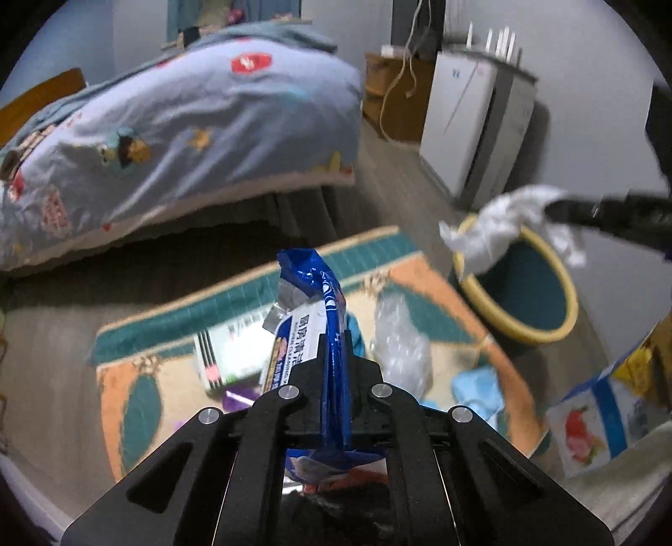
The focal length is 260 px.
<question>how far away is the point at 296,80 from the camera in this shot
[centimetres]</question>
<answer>I'd say 32.1 centimetres.</answer>
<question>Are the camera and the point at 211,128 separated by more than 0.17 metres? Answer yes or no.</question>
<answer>Yes.</answer>
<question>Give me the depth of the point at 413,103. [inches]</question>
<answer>42.2 inches from the camera.</answer>
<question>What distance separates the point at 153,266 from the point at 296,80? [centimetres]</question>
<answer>64.2 centimetres or so.</answer>
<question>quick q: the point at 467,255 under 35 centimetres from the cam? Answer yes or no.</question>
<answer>Yes.</answer>
